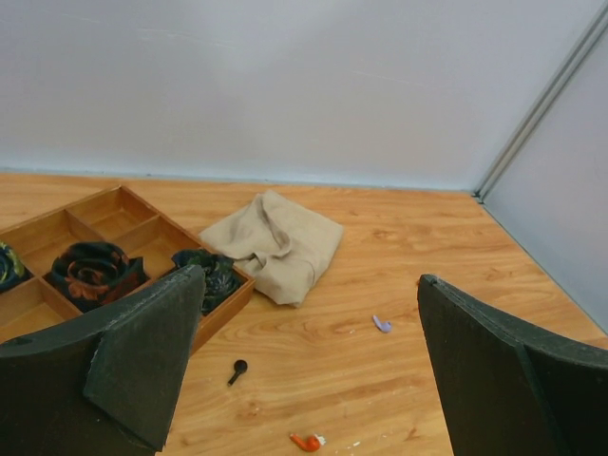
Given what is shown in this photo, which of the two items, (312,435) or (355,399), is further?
(355,399)

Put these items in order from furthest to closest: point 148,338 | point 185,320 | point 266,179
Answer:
point 266,179 → point 185,320 → point 148,338

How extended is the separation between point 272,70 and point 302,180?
24.9cm

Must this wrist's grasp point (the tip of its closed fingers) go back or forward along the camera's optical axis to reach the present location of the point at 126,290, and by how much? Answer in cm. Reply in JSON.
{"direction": "forward", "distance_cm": 26.6}

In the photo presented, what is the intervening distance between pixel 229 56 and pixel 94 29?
0.19m

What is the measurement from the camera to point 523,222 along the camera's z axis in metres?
0.95

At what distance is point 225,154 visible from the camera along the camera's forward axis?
0.71 m

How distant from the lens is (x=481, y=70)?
30.49 inches

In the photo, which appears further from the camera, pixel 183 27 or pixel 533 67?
pixel 533 67

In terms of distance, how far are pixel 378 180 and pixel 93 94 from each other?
60.3cm

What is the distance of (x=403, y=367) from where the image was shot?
0.51 metres

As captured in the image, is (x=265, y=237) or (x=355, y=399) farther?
(x=265, y=237)

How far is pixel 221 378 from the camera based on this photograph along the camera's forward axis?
42.9 centimetres

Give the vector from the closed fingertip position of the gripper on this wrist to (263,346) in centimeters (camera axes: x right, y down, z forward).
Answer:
(-5.9, 12.9, 32.6)

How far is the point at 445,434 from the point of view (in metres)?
0.46

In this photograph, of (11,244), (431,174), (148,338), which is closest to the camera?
(148,338)

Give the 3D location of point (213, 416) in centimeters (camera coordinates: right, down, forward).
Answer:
(-10.4, 19.8, 39.5)

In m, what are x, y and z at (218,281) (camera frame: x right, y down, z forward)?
(-0.112, 0.061, 0.454)

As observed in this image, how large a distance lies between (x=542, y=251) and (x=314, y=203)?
0.59 metres

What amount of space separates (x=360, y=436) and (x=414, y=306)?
0.25 meters

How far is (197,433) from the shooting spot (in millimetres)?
378

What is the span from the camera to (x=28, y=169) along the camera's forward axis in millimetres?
600

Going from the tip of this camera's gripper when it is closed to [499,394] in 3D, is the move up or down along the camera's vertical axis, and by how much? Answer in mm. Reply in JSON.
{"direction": "down", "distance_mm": 18}

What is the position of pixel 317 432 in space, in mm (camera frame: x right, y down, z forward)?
(9, 226, 413)

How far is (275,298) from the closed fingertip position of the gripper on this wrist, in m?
0.37

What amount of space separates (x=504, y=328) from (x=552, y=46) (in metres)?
0.95

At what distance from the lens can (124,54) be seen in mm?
543
